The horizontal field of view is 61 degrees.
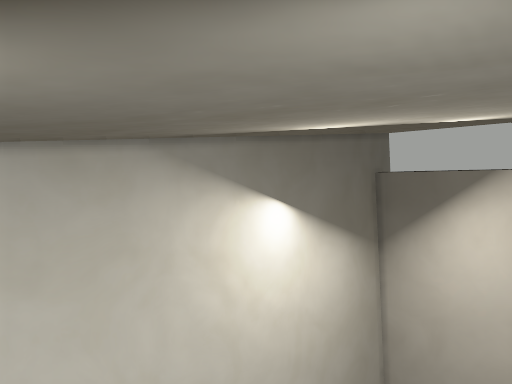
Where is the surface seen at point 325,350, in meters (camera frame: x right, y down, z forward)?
(0.378, 0.862, 2.341)

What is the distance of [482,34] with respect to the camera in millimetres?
323

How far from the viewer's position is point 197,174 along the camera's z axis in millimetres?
1665

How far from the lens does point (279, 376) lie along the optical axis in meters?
2.05

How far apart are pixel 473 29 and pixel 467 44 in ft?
0.17

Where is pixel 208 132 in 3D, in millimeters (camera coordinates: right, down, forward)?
(-152, -191, 1380)

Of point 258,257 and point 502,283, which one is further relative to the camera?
point 502,283

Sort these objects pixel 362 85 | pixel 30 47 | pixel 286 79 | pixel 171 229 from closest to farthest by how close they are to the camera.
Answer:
pixel 30 47
pixel 286 79
pixel 362 85
pixel 171 229

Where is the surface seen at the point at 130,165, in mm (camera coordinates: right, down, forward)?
(-423, -89, 1450)

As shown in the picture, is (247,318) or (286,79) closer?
(286,79)

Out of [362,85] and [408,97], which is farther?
[408,97]

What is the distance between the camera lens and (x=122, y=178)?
142.8 centimetres

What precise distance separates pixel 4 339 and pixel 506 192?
2.31 metres

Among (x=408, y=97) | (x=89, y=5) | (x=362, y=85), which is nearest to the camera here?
(x=89, y=5)

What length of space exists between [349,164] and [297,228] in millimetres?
604

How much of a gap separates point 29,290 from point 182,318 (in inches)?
22.71

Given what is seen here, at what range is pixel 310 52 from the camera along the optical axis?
0.34 meters

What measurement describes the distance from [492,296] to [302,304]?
3.528 feet

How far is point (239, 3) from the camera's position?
0.22 m

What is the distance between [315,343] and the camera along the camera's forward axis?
2270mm

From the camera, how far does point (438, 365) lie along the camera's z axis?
2606mm

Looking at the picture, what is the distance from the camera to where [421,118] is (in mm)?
1404

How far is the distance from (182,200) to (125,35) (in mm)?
1369
